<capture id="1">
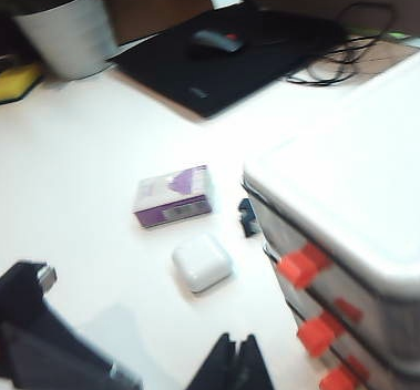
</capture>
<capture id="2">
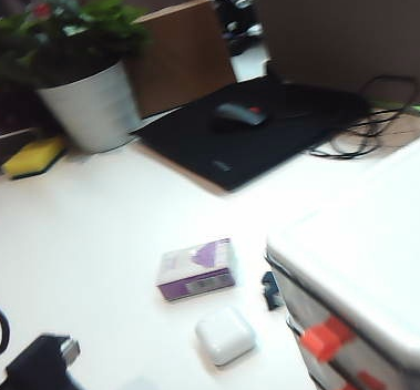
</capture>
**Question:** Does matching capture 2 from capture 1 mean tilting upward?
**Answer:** Yes

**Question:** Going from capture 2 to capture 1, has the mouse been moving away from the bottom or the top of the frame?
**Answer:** The bottom

